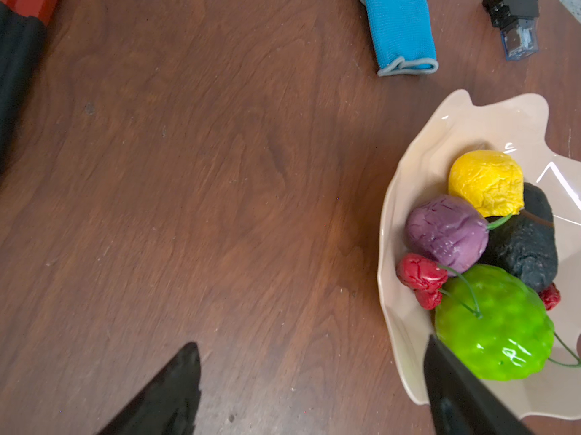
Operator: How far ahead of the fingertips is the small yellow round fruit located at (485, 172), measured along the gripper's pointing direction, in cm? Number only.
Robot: 14.5
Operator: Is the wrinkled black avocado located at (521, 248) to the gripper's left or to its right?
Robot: right
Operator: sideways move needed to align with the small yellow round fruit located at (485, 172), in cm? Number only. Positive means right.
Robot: +13.9
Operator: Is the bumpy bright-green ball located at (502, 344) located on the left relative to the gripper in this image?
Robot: no
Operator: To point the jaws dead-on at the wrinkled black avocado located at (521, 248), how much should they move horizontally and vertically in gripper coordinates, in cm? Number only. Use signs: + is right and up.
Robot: [+17.4, -5.9]
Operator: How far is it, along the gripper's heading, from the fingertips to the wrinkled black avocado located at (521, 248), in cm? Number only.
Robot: 12.7
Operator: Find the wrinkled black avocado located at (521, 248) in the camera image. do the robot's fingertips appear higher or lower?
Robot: lower
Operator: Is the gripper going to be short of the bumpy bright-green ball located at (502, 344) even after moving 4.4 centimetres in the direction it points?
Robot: yes
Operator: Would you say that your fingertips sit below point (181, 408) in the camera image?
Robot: no
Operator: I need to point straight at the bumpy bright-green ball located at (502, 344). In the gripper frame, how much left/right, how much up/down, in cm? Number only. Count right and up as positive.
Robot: [+12.8, -8.6]
